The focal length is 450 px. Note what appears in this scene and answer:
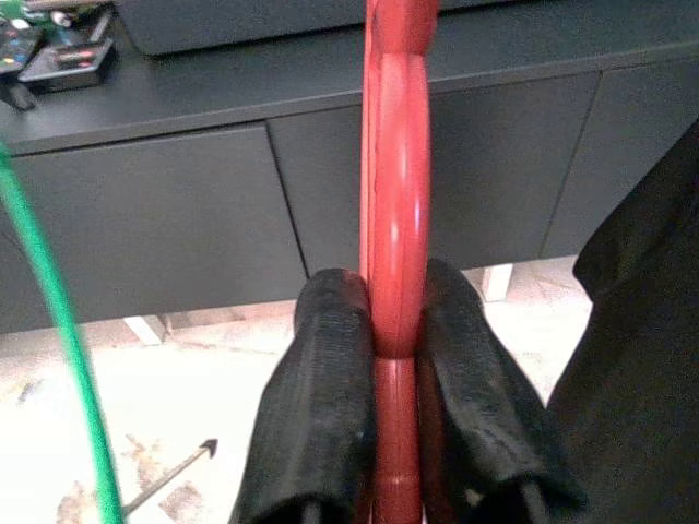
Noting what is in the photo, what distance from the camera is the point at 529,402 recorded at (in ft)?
0.191

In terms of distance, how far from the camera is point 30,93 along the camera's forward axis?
1.752 ft

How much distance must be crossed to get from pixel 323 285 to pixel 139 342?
102.1 centimetres

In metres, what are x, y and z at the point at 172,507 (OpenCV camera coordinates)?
(-0.310, 0.431, 0.758)

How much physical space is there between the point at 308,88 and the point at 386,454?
0.463 m

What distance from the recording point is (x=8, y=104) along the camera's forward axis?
1.723ft

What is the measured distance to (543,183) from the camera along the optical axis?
605 millimetres

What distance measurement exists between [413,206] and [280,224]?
545mm

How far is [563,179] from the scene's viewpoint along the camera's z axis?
23.77 inches

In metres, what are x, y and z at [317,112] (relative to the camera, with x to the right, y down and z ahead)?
(-0.036, -0.162, 0.482)

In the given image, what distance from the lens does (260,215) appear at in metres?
0.586

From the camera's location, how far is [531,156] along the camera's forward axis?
56.2 centimetres

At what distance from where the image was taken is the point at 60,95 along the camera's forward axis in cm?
52.8

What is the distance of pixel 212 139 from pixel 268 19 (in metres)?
0.184

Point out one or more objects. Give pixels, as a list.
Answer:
- red hanger (395, 198)

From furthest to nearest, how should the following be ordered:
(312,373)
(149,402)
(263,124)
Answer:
(149,402), (263,124), (312,373)

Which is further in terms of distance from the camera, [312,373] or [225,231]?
[225,231]

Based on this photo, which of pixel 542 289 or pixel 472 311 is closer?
pixel 472 311
